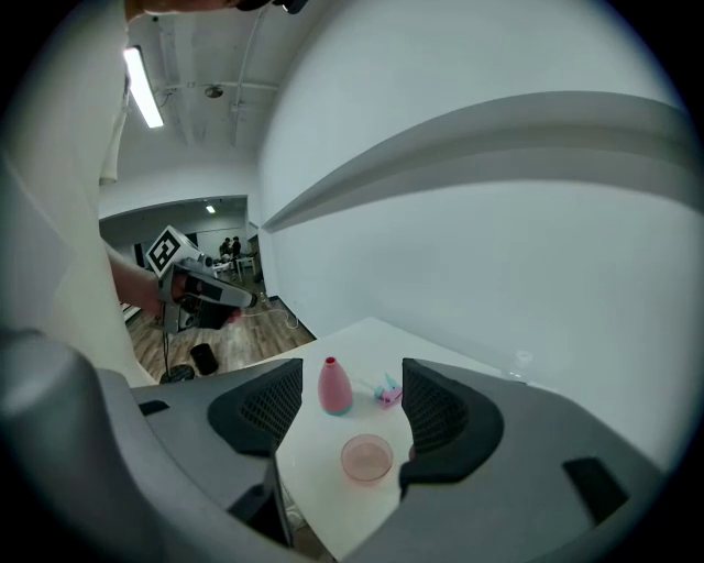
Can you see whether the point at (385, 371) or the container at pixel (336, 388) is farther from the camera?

The point at (385, 371) is deeper.

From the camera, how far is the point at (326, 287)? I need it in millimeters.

That's 1343 mm.

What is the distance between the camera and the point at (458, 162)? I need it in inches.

Roughly 16.4 in.

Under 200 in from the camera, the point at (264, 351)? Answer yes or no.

yes

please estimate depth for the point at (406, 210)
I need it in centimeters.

Depth: 62.3 cm.

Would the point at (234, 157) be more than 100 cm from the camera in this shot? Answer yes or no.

yes

